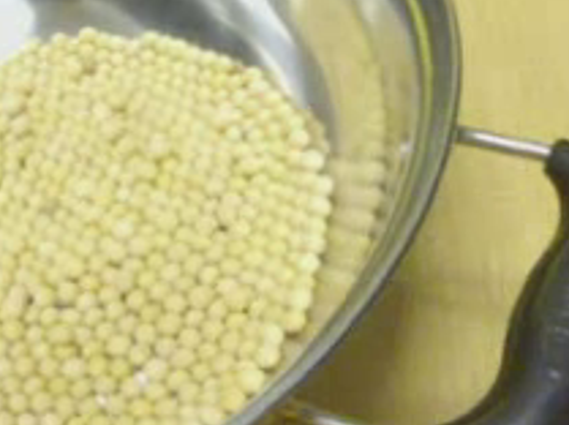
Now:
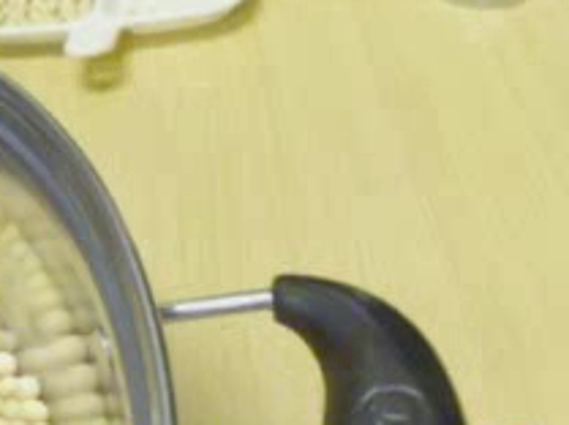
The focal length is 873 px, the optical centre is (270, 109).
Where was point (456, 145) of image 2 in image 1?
out of view
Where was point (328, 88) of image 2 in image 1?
out of view
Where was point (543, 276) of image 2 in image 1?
out of view
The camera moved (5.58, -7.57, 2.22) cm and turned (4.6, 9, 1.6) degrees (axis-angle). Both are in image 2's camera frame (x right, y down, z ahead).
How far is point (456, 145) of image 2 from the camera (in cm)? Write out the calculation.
Match in image 1: out of view, so can't triangulate
Depth by eye ≈ 33.6 cm
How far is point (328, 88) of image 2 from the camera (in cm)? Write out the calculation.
Match in image 1: out of view, so can't triangulate
Depth by eye ≈ 37.4 cm
